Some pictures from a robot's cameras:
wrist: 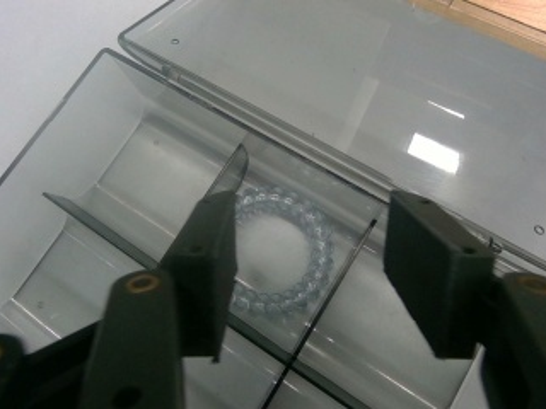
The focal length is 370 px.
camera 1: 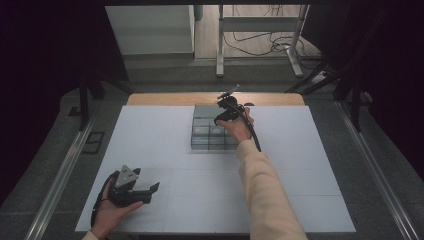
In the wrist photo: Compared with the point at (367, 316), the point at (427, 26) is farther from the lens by 1.2 inches.
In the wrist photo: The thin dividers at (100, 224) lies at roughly 6.6 inches from the camera.
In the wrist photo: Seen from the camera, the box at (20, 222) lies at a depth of 5.9 inches.
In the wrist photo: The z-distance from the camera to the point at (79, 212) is 6.5 inches.
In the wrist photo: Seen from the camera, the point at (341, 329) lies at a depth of 5.8 inches.
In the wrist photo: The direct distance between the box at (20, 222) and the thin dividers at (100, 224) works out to 1.2 inches.
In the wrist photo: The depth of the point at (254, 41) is 7.2 inches.
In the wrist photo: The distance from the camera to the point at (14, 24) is 8.0 inches.
